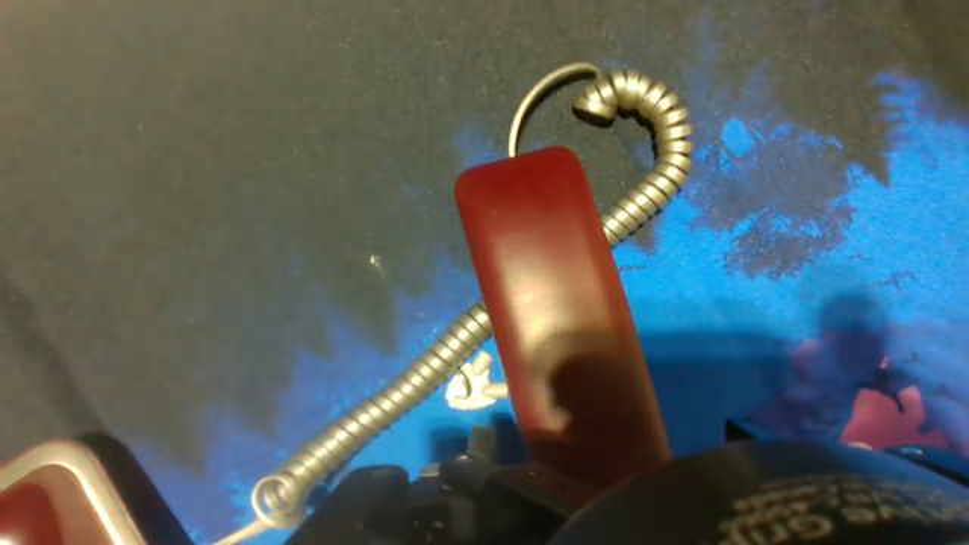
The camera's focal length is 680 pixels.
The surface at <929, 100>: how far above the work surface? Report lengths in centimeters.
Its height is 0.0 centimeters.

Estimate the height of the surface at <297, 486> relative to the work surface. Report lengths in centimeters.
It's 3.2 centimeters up.

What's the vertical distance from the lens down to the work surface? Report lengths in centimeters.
It's 26.6 centimeters up.

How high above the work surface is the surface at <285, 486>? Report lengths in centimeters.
Its height is 3.1 centimeters.

